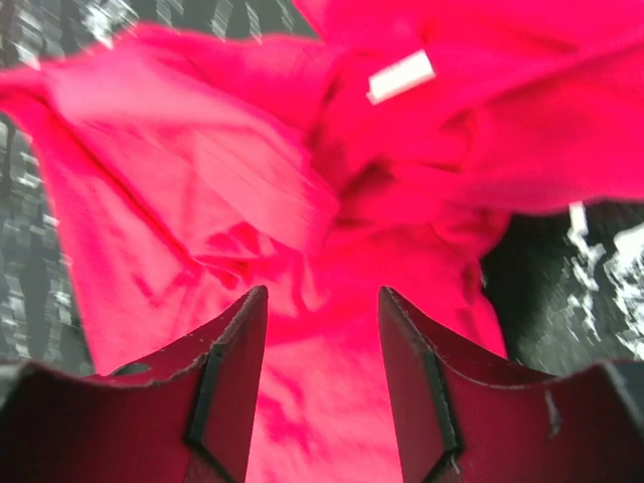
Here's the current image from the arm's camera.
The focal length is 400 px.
| distance from camera to the spot at pixel (580,85) (m) | 0.141 |
| distance from camera to the spot at pixel (492,325) (m) | 0.191 |
| distance from camera to the spot at pixel (215,383) (m) | 0.082 |
| distance from camera to the spot at pixel (203,268) (m) | 0.259 |
| distance from camera to the spot at pixel (448,350) (m) | 0.087 |
| distance from camera to the spot at pixel (309,61) (m) | 0.187 |
